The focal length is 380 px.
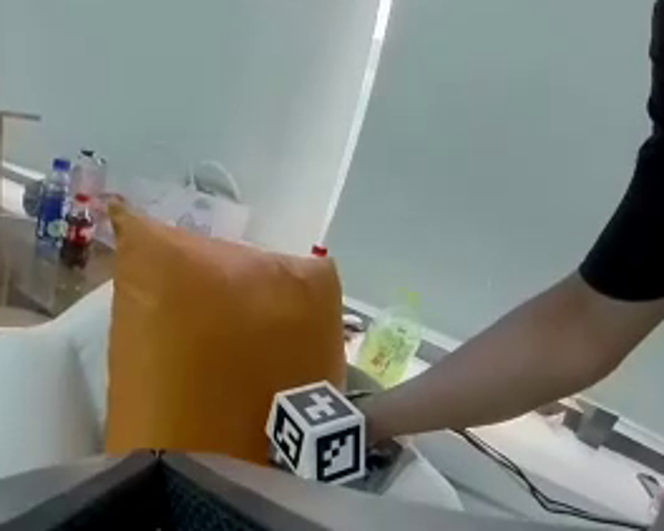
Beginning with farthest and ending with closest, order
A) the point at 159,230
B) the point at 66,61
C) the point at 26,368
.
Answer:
1. the point at 66,61
2. the point at 159,230
3. the point at 26,368

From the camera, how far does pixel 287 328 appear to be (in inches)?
19.28

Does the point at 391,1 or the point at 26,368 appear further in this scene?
the point at 391,1

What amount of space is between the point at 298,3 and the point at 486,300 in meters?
0.856

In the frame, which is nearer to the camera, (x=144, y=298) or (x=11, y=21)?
(x=144, y=298)

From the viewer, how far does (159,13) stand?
0.963m

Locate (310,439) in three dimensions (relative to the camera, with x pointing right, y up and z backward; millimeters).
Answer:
(-11, -154, -337)

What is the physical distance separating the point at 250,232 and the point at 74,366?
0.738 meters

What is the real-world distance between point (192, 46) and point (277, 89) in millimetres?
304

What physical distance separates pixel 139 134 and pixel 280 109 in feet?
1.535

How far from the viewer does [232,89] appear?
97.9cm

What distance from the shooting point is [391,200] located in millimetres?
961

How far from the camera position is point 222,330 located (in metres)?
0.407

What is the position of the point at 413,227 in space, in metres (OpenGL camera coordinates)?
(0.193, 0.087, -0.964)

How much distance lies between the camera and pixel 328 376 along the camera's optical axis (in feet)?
1.772

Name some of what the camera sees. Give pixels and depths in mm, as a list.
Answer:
- bottles [76, 215]: 603 mm

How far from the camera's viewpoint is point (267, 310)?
471 mm

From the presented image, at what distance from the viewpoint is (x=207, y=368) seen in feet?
1.259
